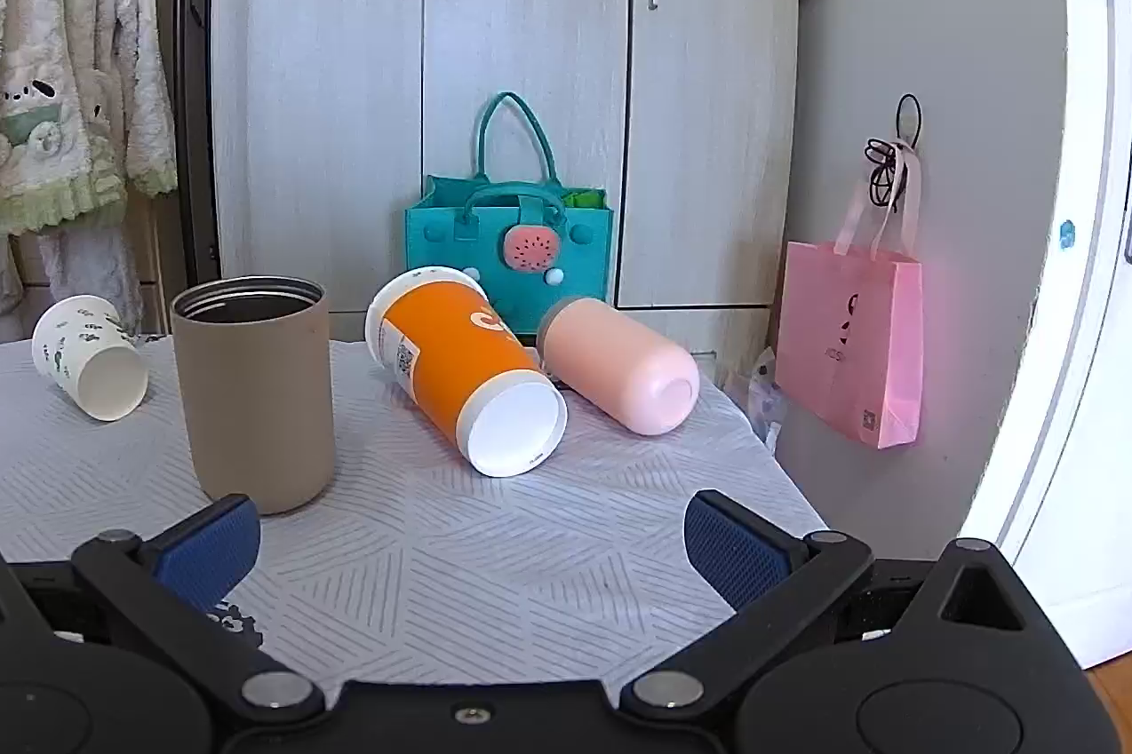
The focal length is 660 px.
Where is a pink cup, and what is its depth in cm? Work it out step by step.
Pixel: (607, 357)
Edge pixels: (591, 402), (643, 325)
Span in the image = √((643 − 591)² + (402 − 325)²) = 93 px
True span ≈ 5.8 cm
Distance = focal length × true span ÷ span in the image = 660 × 5.8 ÷ 93 = 41.2 cm
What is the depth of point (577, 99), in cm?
103.8
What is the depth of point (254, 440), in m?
0.287
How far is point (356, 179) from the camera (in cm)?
105.0
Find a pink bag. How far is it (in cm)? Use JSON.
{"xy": [849, 329], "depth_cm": 85.8}
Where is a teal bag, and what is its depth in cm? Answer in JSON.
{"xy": [533, 245], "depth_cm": 90.0}
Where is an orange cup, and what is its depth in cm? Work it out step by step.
Pixel: (429, 329)
Edge pixels: (423, 410), (510, 331)
Span in the image = √((510 − 423)² + (410 − 331)²) = 118 px
True span ≈ 6.5 cm
Distance = focal length × true span ÷ span in the image = 660 × 6.5 ÷ 118 = 36.4 cm
